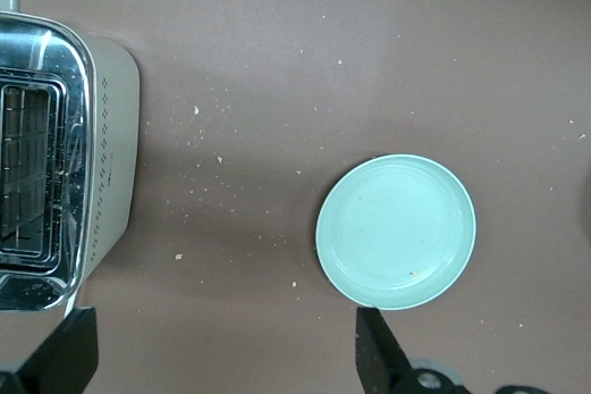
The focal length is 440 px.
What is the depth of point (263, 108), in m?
0.532
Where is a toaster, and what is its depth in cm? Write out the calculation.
Pixel: (53, 89)
Endpoints: (10, 310), (21, 12)
Span in the image = √((21 − 10)² + (310 − 12)²) = 298 px
Real span ≈ 24.4 cm
Depth = focal length × real span / span in the image = 440 × 24.4 / 298 = 36.0 cm
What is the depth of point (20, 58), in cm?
33.6
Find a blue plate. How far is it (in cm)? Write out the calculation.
Pixel: (396, 221)
Endpoints: (317, 232), (474, 232)
Span in the image = 474 − 317 = 157 px
Real span ≈ 19.8 cm
Depth = focal length × real span / span in the image = 440 × 19.8 / 157 = 55.5 cm
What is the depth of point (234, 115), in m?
0.532
